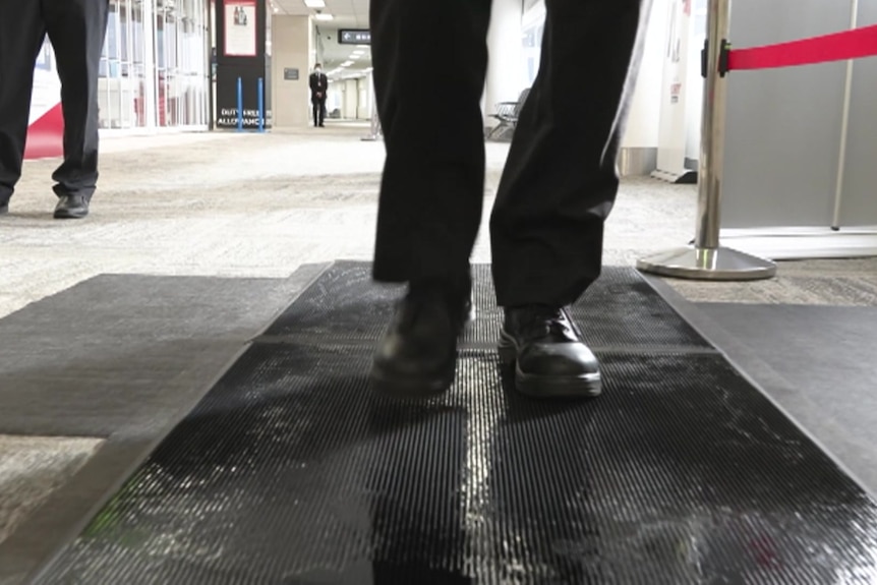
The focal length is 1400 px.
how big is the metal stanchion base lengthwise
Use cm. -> 33
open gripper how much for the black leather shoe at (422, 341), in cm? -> 11
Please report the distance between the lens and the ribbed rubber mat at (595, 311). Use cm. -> 276
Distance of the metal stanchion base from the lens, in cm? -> 337
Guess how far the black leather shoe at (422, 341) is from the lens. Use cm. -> 211
